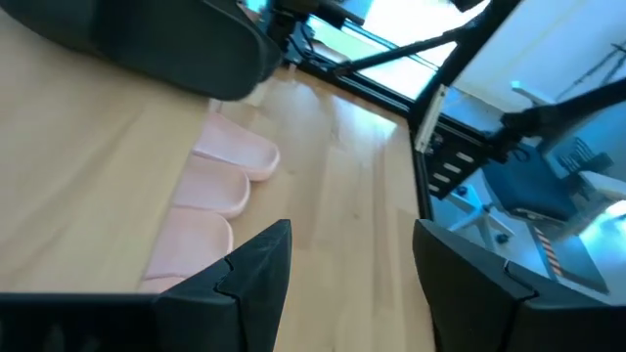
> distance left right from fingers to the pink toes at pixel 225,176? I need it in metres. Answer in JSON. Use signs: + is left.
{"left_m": 0.131}
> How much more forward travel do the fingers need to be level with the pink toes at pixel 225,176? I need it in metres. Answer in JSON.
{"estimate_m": 0.299}
